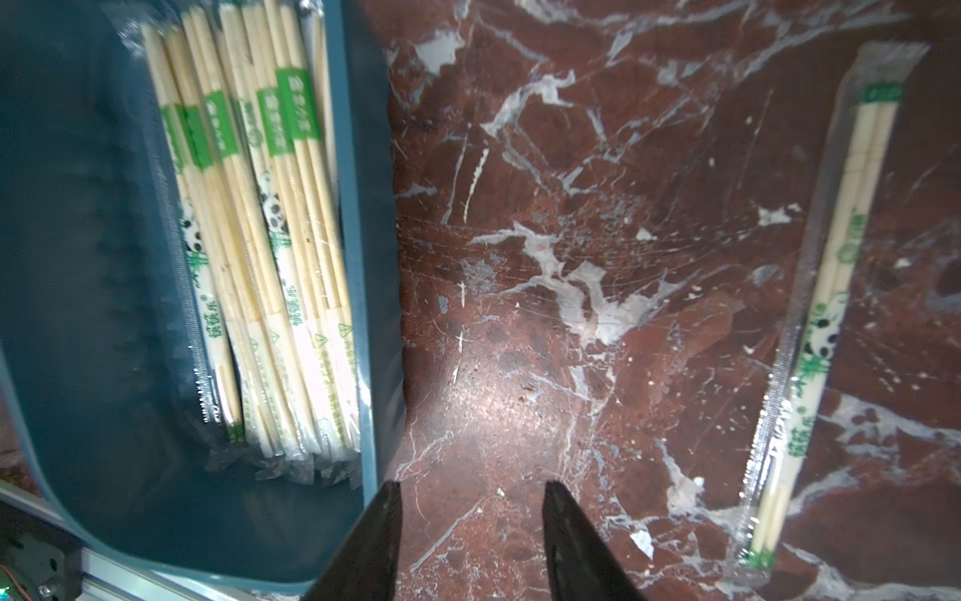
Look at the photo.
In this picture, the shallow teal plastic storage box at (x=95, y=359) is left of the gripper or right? Left.
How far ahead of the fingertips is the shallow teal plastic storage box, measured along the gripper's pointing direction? Approx. 7.4 cm.
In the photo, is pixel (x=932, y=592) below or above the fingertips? Below.
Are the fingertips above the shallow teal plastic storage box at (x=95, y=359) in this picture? No.
